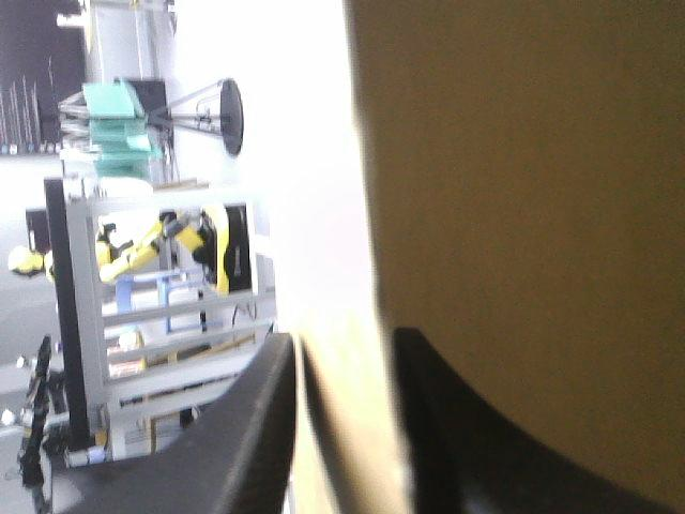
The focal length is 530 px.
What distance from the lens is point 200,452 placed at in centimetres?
7.2

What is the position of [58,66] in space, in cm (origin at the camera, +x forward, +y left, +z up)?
(418.8, 219.0, 128.4)

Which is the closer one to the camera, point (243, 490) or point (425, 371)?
point (243, 490)

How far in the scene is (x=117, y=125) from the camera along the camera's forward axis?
11.592ft

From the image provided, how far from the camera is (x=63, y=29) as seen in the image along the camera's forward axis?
4.201 meters

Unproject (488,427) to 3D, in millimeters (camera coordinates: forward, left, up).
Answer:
(77, -22, -29)

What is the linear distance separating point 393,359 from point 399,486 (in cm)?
2.3

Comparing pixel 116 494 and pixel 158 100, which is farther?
pixel 158 100

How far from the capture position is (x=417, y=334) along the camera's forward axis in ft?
0.368

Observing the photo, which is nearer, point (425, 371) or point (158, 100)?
point (425, 371)

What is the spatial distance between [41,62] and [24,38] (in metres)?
0.204

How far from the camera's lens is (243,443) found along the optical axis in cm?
7.4

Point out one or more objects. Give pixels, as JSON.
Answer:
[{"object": "board", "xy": [514, 193]}]

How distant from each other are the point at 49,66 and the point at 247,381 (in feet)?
15.808

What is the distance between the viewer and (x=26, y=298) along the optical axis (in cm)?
418.0

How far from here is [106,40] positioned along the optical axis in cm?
460.8

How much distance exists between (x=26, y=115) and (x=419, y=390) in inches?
187.66

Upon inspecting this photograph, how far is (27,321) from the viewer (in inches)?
164.81
